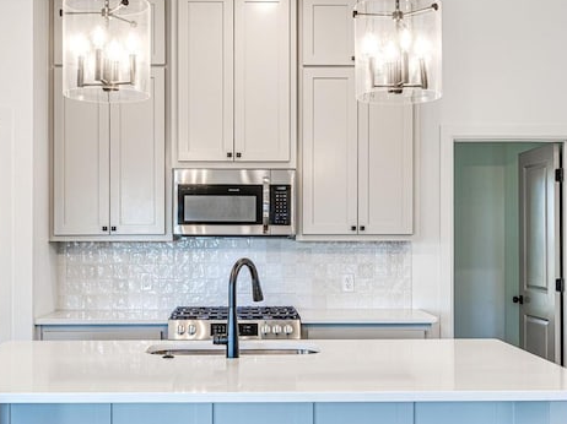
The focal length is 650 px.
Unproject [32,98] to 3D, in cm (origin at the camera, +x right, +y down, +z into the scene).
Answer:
(-143, -65, 368)

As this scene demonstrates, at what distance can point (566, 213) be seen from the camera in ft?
14.2

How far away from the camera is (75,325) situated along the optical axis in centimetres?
365

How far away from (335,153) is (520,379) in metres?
2.26

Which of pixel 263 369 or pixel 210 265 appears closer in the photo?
pixel 263 369

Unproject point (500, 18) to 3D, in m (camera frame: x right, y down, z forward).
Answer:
(1.43, -1.27, 4.36)

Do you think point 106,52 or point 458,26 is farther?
point 458,26

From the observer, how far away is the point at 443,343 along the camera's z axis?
2.67 metres

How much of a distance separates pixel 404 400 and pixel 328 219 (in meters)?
2.25

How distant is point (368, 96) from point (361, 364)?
983 mm

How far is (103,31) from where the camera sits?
7.37 feet

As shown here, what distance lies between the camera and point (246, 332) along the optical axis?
3566 millimetres

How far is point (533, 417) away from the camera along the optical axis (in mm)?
2086

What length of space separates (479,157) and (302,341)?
353 centimetres

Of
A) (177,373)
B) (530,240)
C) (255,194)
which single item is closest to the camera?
(177,373)

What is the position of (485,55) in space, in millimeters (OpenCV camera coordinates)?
(1330, -1030, 4345)

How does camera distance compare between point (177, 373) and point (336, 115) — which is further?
point (336, 115)

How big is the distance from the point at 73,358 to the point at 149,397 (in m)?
0.65

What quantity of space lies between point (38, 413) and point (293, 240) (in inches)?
94.6

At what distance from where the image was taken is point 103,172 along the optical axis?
3.93m

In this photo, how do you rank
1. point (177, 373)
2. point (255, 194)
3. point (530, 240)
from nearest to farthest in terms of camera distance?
point (177, 373)
point (255, 194)
point (530, 240)

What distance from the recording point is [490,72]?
14.2 ft

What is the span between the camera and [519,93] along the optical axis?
4.34m
